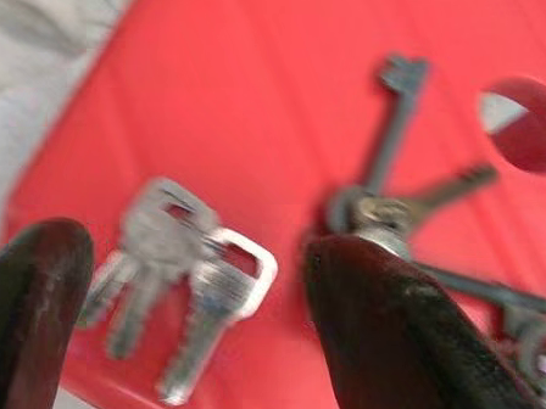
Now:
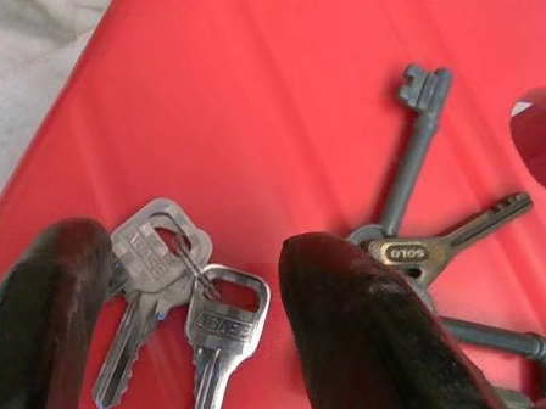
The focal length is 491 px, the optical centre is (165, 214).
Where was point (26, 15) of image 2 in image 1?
[38, 28]
